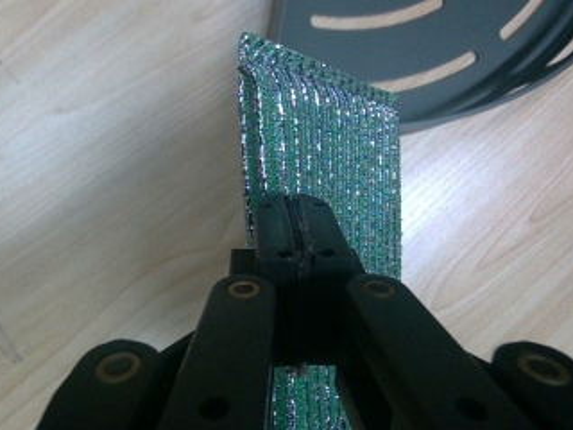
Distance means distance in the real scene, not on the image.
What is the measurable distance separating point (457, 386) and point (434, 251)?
0.209 metres

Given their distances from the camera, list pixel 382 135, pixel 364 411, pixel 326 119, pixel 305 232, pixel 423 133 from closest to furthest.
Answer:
pixel 364 411
pixel 305 232
pixel 326 119
pixel 382 135
pixel 423 133

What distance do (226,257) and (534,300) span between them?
204mm

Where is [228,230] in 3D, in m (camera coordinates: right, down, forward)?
(-0.034, 0.009, 0.221)

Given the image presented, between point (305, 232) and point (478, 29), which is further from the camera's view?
point (478, 29)

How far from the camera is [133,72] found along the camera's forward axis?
0.676 feet

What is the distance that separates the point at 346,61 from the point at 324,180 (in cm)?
10.8

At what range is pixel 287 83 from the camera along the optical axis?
14.5cm

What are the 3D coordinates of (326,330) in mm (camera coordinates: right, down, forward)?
(9, 25, 85)

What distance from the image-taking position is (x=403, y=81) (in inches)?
9.56

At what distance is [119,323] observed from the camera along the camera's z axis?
0.207 m

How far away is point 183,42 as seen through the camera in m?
0.212

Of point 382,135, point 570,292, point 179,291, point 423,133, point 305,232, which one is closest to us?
point 305,232

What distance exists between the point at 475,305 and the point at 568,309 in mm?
69

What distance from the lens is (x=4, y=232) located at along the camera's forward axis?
0.630ft

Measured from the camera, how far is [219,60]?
0.713 feet

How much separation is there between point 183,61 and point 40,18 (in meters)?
0.077

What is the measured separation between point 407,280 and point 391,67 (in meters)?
0.130

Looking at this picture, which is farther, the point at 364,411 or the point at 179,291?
the point at 179,291

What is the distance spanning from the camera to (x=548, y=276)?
0.270 m

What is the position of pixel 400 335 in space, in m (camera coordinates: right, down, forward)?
(0.018, 0.019, 0.063)

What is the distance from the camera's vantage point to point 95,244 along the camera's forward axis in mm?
203

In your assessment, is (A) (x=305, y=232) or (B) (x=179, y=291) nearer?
(A) (x=305, y=232)
